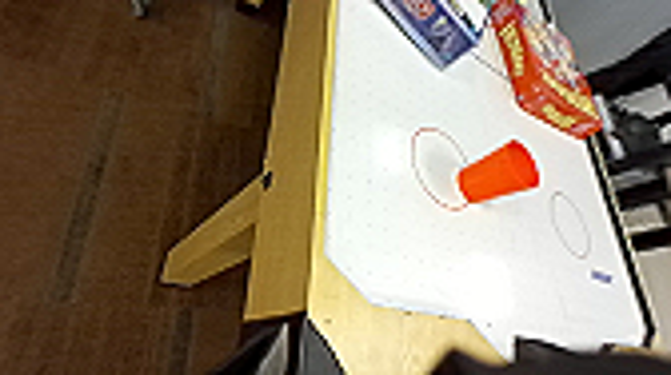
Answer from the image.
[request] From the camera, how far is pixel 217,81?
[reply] 128.4 centimetres
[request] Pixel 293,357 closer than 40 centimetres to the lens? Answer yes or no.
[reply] Yes
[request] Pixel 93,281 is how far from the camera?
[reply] 88.1 centimetres
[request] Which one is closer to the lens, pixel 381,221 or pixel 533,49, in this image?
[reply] Pixel 381,221
